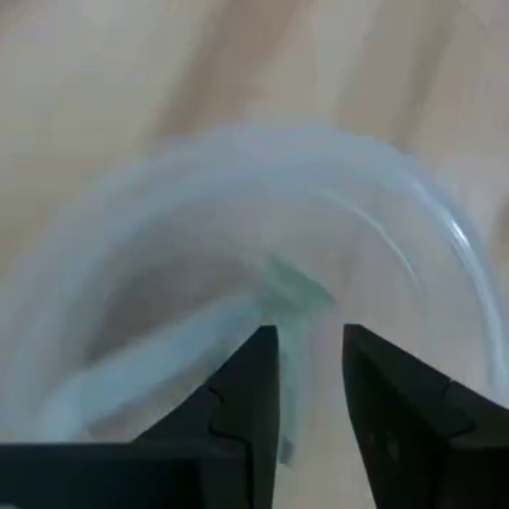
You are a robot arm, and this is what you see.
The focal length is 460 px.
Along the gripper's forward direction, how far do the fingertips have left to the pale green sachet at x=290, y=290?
30 mm.
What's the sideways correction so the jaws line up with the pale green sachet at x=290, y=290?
3 mm left.
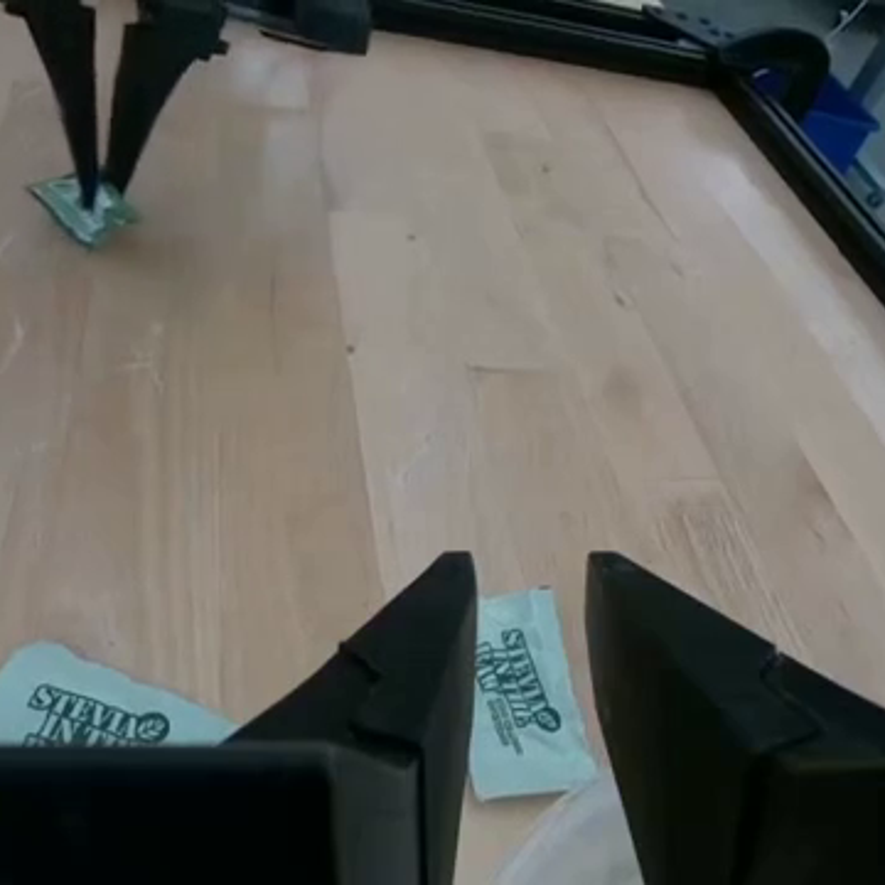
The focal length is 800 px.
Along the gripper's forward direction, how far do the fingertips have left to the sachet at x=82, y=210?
225 mm.
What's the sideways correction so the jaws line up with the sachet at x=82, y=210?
156 mm left.
